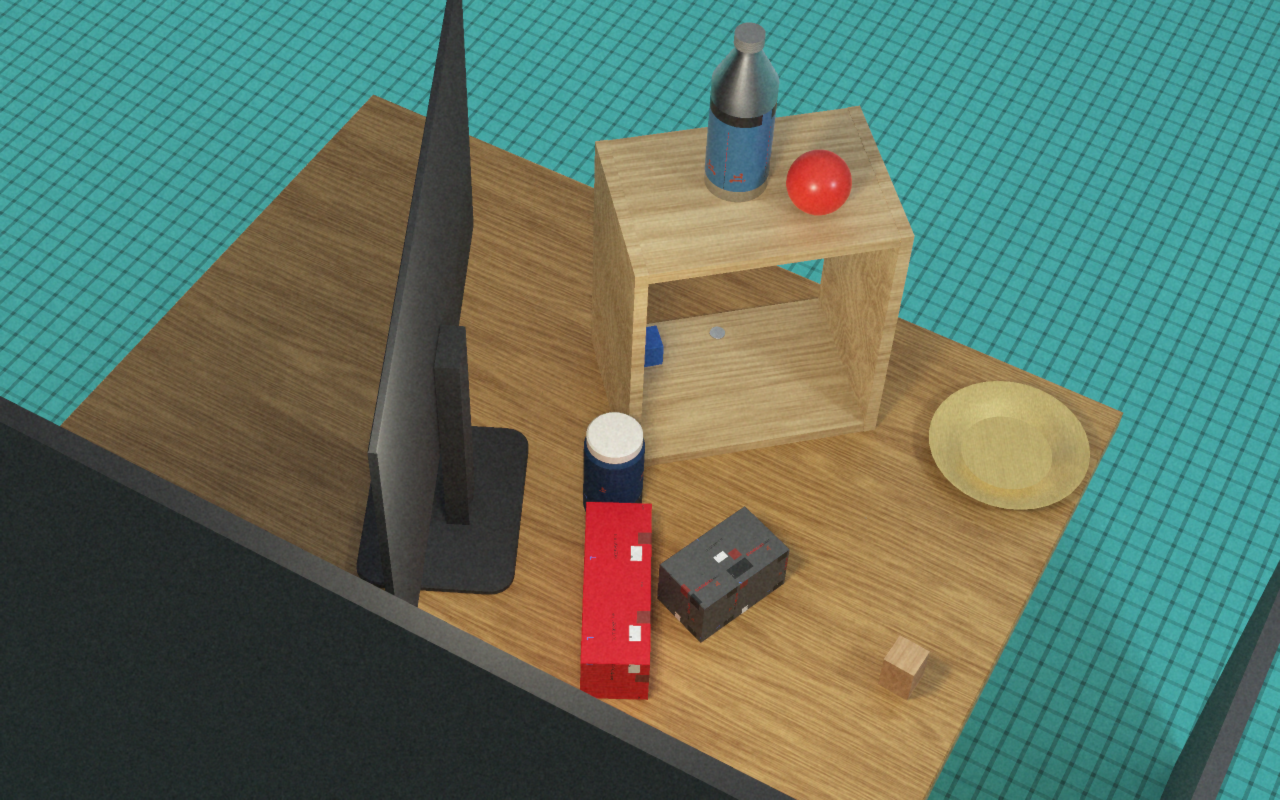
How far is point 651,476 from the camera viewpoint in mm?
2218

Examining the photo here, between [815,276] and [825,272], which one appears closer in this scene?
[825,272]

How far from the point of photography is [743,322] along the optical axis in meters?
2.34

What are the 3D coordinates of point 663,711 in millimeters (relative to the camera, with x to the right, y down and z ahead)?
(24, 320, 2033)

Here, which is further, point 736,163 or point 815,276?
point 815,276

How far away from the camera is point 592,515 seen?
6.875ft

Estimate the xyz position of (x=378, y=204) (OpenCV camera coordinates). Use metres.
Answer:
(-0.326, -0.244, 2.464)

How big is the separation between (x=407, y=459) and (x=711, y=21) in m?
2.07

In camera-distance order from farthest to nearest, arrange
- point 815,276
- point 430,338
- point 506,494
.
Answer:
point 815,276
point 506,494
point 430,338

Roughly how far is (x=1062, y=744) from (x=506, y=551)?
1.02 m

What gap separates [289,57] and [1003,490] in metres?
1.87

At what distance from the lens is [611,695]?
2034 millimetres

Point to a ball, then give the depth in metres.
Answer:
(819,182), 1.977 metres

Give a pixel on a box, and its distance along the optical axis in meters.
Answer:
(722,574), 2.059 meters

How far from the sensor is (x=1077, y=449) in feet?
7.35

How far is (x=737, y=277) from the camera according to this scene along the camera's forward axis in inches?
94.76

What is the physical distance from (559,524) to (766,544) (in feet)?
0.79

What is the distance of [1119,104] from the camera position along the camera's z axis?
358.2 cm

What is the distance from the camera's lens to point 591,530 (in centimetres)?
208.4
